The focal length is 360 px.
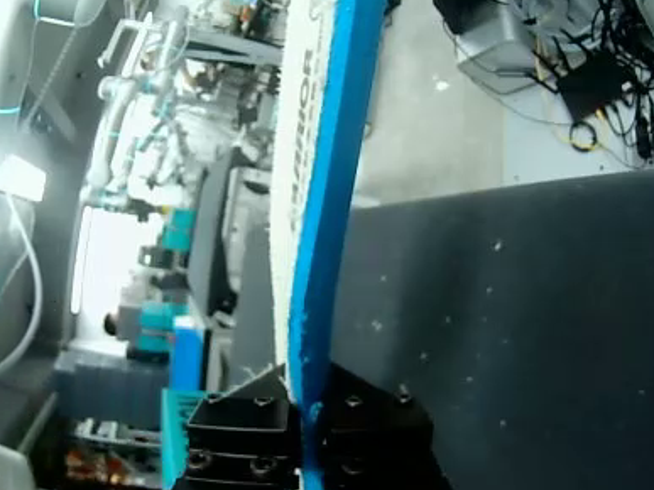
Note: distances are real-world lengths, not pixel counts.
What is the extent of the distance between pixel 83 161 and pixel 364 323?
486.3 centimetres

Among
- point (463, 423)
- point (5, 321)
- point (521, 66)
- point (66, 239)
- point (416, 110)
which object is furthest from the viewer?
point (66, 239)

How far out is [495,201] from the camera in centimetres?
22.0

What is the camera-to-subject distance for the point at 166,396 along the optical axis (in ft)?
2.233

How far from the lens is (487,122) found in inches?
41.80

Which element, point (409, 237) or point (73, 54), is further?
point (73, 54)

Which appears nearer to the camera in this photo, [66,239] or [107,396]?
[107,396]

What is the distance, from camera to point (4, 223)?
8.555 feet

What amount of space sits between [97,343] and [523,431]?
510.4 centimetres

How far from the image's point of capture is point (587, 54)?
636mm

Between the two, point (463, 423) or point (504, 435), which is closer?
point (504, 435)

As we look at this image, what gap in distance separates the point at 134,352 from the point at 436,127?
196.9cm

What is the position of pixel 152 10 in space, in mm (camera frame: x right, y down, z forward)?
(-2490, -3417, 3927)

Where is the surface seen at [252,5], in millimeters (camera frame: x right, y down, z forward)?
(-468, -1572, 1933)

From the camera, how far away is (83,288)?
12.709 feet

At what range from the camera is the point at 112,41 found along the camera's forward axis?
1.521 m

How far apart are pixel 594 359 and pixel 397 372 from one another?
167 mm

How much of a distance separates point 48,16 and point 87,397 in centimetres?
185.3

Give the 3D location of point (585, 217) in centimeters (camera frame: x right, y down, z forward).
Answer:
(14.2, -1.4, 15.8)

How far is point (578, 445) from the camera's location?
130 millimetres

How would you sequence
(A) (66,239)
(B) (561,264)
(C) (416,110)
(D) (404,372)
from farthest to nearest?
(A) (66,239), (C) (416,110), (D) (404,372), (B) (561,264)

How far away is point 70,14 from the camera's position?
31.9 centimetres

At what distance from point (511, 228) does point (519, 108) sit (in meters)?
0.923
